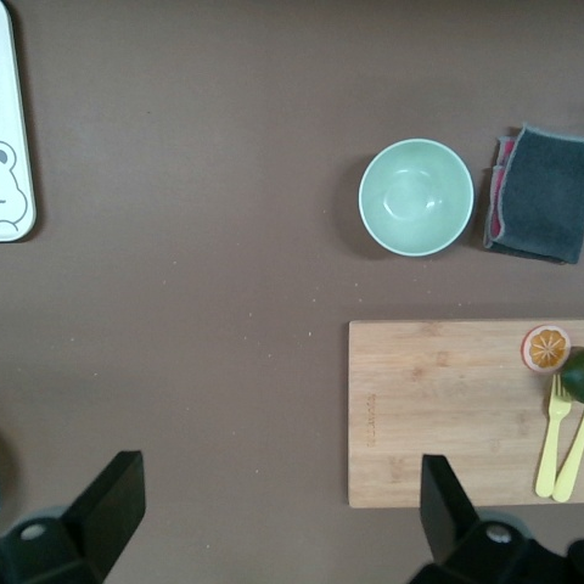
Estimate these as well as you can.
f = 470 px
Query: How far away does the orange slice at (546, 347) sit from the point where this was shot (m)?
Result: about 0.554 m
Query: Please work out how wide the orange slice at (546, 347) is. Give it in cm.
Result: about 5.7 cm
